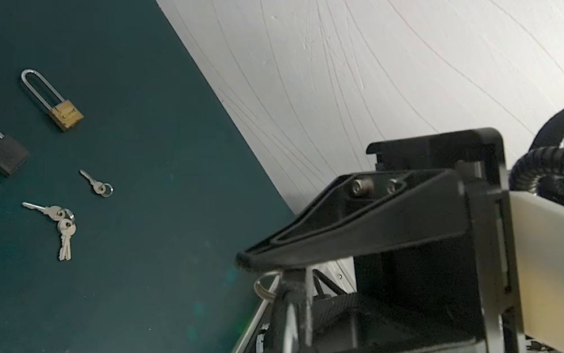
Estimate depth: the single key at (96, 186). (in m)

That's 0.438m.

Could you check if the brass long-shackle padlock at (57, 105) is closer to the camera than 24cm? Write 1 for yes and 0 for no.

0

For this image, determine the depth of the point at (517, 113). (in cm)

I'd say 60.1cm.

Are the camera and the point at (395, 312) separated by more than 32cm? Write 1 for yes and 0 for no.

0

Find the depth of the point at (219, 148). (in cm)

The camera is 64.7cm from the point at (219, 148).

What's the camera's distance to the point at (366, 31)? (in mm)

Around 629mm.

